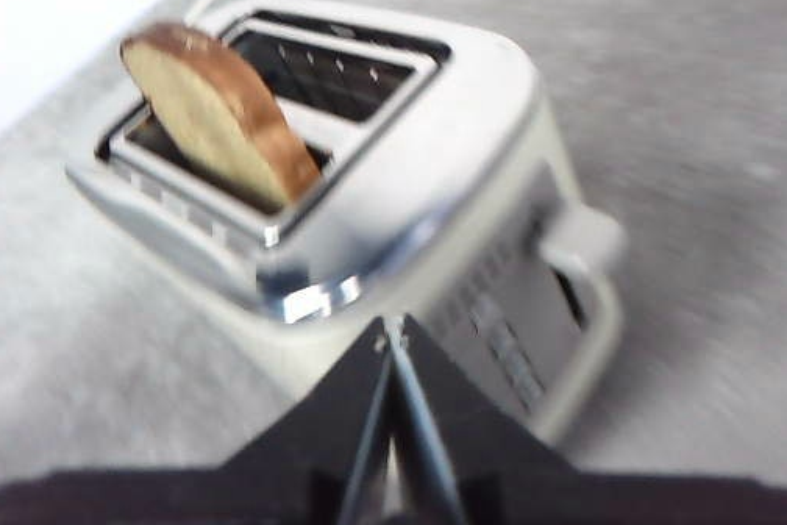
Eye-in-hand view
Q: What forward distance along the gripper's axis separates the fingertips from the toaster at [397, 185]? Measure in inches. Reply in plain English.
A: Estimated 5.0 in.
